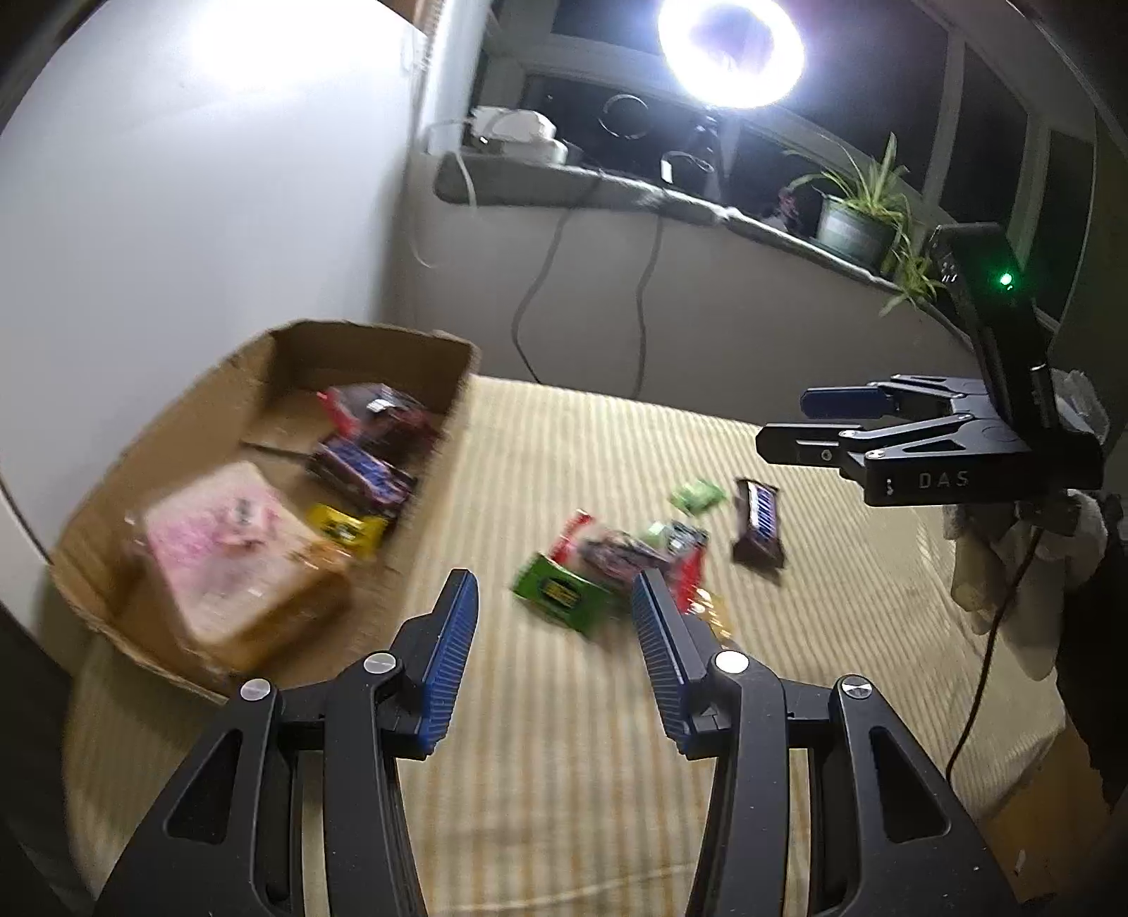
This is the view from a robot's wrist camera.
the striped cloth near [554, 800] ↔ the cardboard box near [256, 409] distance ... 30.7 centimetres
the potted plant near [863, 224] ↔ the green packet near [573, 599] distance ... 80.1 centimetres
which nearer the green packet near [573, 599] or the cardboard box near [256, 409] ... the green packet
